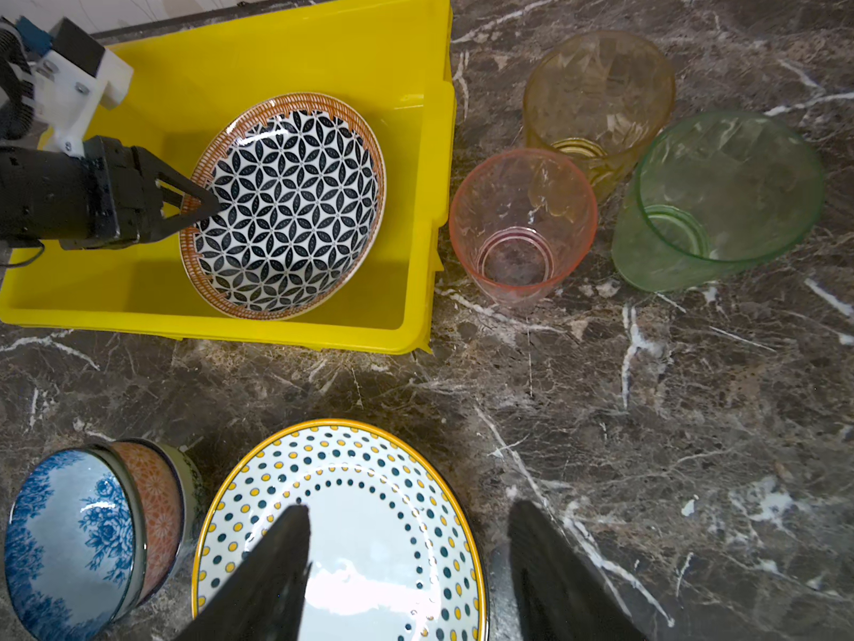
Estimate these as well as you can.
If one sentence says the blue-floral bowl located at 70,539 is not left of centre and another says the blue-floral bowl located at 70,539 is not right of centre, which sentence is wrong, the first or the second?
the first
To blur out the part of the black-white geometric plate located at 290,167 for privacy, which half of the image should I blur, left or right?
left
